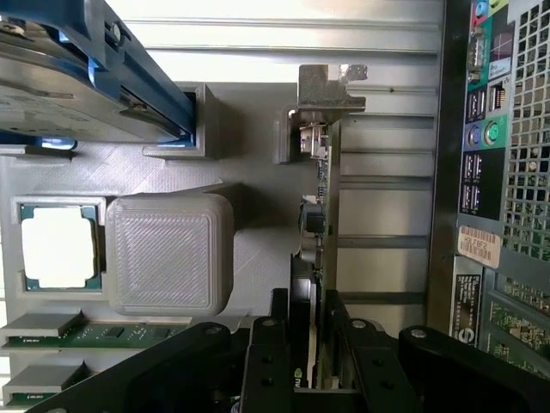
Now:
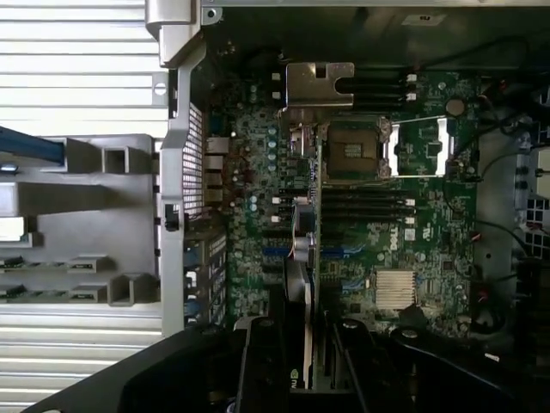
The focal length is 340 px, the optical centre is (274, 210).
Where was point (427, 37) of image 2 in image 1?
out of view
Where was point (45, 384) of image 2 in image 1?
out of view
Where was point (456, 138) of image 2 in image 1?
out of view
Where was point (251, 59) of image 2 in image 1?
out of view
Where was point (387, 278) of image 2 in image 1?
out of view
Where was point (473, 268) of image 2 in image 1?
out of view
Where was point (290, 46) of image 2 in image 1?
out of view
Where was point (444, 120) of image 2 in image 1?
out of view
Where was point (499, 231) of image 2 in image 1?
out of view
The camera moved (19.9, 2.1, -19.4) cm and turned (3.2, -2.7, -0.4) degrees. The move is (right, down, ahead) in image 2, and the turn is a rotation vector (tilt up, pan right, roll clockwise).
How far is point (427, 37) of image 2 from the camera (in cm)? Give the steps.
Same point in image 1: out of view, so can't triangulate
Estimated depth ~ 30.0 cm
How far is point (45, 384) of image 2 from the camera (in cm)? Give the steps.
Same point in image 1: out of view, so can't triangulate
Estimated depth ~ 43.0 cm
